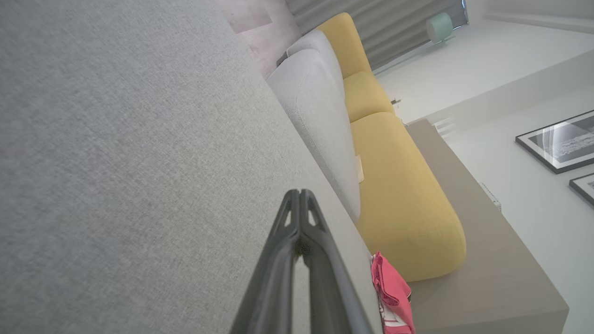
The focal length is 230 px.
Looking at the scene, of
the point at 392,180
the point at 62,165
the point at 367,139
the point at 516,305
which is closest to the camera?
the point at 62,165

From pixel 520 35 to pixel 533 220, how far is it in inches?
82.56

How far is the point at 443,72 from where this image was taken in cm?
232.9

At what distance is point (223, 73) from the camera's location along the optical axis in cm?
27.7

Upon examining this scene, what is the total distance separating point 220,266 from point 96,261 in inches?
3.23

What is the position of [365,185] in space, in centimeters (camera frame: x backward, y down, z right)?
(-111.6, 8.8, 33.2)

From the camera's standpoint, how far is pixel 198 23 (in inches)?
10.74

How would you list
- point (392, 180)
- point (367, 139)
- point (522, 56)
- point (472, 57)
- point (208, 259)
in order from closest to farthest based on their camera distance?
point (208, 259)
point (392, 180)
point (367, 139)
point (522, 56)
point (472, 57)

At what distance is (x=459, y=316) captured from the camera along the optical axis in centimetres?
78.0

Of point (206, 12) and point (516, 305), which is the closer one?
point (206, 12)

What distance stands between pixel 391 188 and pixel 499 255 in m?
0.486

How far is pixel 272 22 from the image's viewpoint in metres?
2.120

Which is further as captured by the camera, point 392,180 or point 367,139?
point 367,139

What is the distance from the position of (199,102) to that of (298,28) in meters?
3.698

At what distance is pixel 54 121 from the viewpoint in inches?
4.60

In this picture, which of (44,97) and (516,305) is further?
(516,305)

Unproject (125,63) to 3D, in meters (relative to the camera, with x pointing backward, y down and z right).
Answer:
(-0.165, -0.075, -0.125)

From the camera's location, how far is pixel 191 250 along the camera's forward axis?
16.0 centimetres

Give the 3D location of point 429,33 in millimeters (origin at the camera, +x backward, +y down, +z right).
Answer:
(-2996, -1765, 1745)

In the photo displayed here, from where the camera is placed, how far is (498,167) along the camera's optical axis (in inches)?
57.71

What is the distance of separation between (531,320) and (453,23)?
3743mm

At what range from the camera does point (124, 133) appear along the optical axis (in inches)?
5.78

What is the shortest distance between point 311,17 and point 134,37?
147.18 inches
